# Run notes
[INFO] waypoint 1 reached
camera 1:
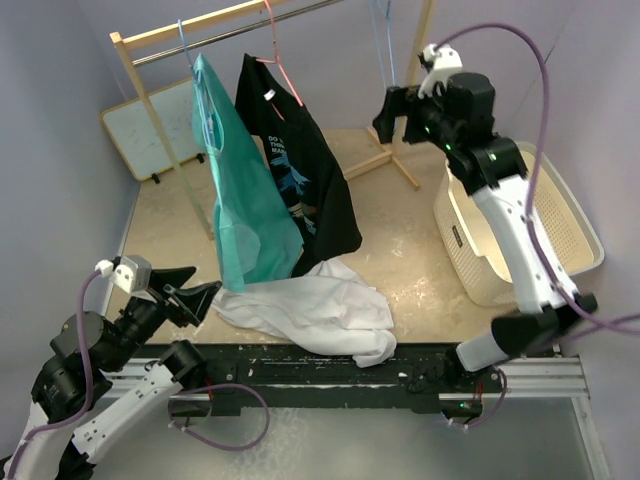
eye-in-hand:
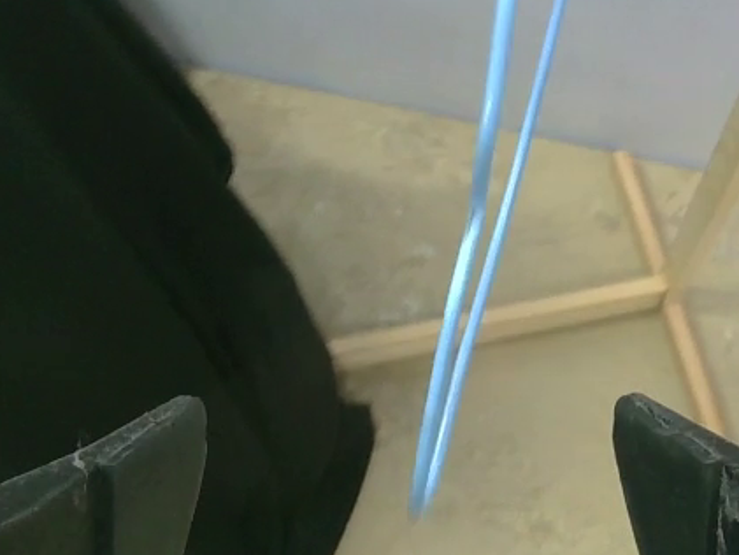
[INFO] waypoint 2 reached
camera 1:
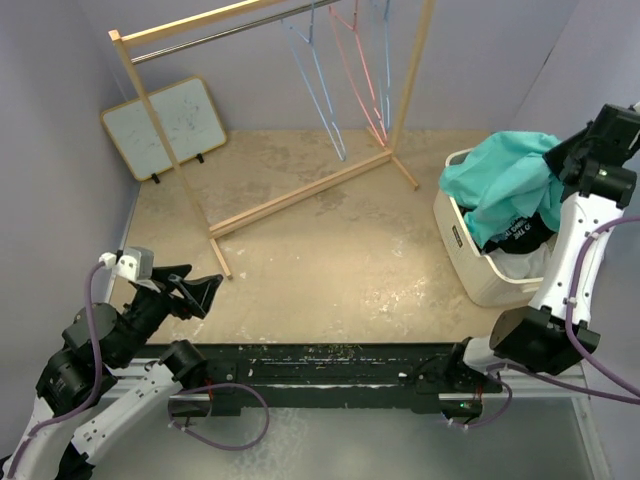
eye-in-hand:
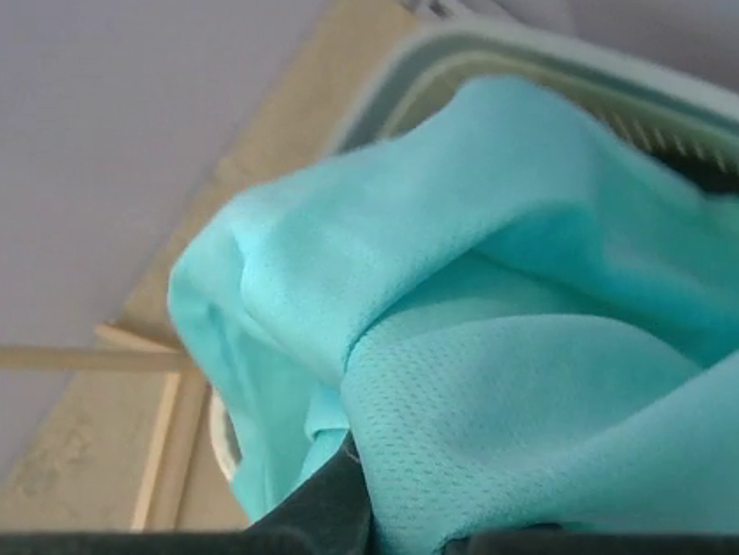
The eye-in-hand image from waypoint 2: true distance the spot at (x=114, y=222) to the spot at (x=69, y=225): 4 cm.
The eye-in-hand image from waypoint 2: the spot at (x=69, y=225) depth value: 61 cm.
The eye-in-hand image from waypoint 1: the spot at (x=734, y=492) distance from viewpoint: 9 cm.
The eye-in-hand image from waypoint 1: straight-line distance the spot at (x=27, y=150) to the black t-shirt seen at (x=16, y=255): 5 cm.
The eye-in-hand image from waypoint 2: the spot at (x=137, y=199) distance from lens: 64 cm.
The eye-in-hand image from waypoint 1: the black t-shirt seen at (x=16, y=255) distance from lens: 31 cm.
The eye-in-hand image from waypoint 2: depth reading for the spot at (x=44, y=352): 48 cm.
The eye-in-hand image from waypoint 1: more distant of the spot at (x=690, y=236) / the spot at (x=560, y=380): The spot at (x=560, y=380).
